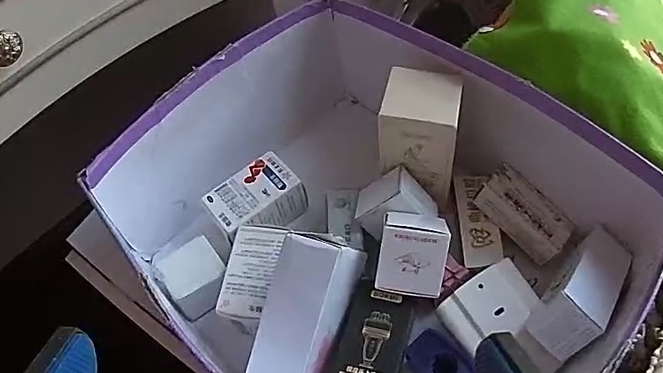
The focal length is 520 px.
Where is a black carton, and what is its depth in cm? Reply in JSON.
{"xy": [369, 349], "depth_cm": 29.7}
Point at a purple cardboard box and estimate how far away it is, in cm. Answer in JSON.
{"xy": [657, 232], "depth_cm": 24.5}
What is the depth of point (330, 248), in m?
0.278
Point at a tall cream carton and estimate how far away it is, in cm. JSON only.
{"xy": [420, 118], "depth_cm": 31.7}
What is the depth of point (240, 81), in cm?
38.6
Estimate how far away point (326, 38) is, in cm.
41.1
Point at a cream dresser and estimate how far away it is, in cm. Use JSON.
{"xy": [23, 5], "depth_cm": 32.1}
